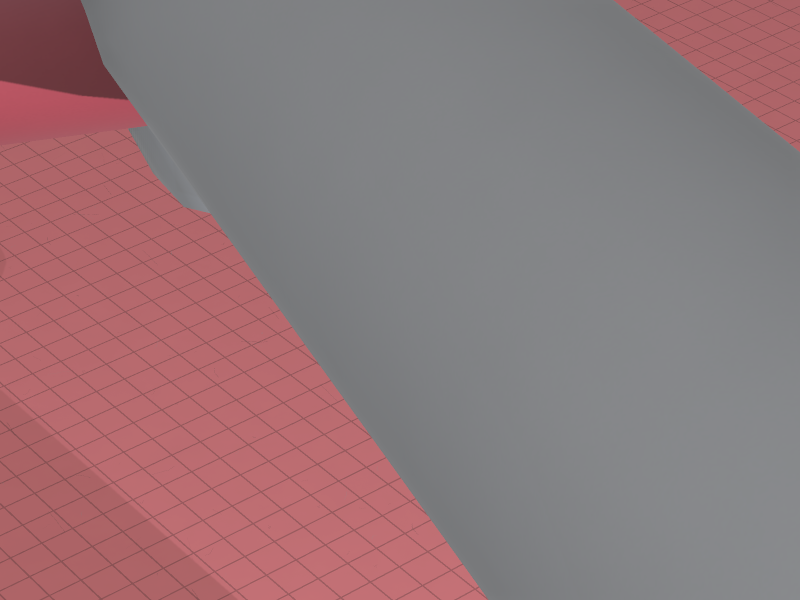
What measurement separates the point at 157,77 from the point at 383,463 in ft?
7.65

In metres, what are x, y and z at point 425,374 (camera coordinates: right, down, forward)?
(0.004, 0.011, 0.362)

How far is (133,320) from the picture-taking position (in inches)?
119.63

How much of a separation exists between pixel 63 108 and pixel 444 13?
16.1 centimetres

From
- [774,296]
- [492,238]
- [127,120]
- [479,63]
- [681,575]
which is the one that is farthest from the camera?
[127,120]

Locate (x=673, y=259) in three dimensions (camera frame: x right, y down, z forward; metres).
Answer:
(0.038, -0.006, 0.334)

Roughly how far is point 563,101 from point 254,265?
0.299ft

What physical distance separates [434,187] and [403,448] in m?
0.04

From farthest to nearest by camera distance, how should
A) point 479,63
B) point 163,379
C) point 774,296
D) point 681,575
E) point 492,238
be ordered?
point 163,379
point 479,63
point 492,238
point 774,296
point 681,575

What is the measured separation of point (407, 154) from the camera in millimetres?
383

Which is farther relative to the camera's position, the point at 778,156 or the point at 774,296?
the point at 778,156

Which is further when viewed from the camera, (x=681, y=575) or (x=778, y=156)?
(x=778, y=156)

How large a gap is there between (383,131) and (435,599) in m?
2.23

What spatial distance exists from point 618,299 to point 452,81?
70mm

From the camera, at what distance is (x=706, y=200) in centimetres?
34.5

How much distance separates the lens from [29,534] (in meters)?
2.69

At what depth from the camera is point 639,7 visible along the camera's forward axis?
12.264ft

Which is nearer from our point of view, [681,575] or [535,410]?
[681,575]

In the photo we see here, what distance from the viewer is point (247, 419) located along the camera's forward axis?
2.87 m

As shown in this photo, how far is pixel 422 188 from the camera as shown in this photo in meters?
0.38

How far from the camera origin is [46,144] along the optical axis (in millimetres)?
3403

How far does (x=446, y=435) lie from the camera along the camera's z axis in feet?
1.17

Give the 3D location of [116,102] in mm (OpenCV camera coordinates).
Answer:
(-64, -45, 545)
